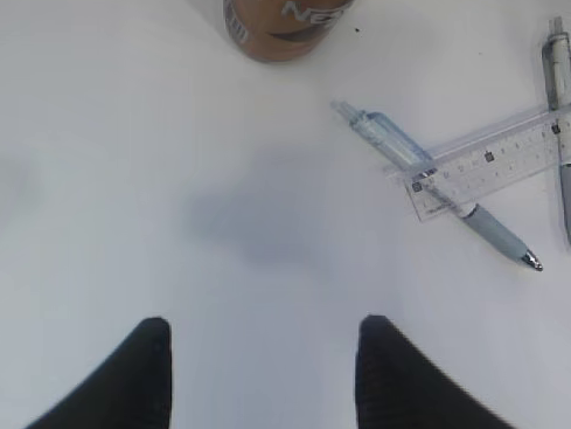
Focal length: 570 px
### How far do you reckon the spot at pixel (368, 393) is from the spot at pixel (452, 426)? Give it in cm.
3.2 cm

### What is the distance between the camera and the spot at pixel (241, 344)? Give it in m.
0.290 m

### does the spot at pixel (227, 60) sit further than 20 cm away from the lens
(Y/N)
Y

